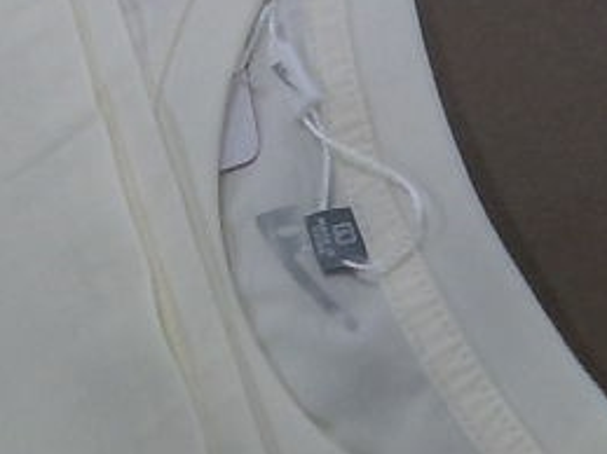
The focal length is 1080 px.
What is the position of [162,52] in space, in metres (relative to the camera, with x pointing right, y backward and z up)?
(-0.036, -0.289, 0.045)

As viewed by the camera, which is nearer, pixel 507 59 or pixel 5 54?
pixel 507 59

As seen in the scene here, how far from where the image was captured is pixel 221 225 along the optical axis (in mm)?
264

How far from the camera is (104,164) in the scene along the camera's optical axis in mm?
289

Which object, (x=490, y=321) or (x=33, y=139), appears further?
(x=33, y=139)

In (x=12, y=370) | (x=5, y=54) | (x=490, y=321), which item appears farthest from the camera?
(x=5, y=54)

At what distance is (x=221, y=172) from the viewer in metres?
0.269

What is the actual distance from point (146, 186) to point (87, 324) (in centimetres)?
3.8

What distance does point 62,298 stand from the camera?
0.284m

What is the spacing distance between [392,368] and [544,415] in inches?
1.39

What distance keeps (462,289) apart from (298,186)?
0.050 meters

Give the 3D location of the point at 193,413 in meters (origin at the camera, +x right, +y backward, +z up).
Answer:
(-0.026, -0.256, -0.044)

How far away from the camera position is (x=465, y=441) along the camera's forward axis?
0.737 ft

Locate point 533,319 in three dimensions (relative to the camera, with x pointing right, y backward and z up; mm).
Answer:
(48, -223, -19)

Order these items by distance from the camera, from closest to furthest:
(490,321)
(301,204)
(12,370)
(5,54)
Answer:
1. (490,321)
2. (301,204)
3. (12,370)
4. (5,54)

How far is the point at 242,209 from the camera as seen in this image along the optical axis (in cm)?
26.3

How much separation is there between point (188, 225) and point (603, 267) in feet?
0.337

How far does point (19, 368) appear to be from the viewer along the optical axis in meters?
0.284

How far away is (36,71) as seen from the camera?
1.015 feet

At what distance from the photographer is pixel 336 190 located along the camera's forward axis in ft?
0.823

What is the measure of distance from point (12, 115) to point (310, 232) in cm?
10.4

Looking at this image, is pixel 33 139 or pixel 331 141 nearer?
pixel 331 141

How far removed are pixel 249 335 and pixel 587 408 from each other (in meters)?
0.081
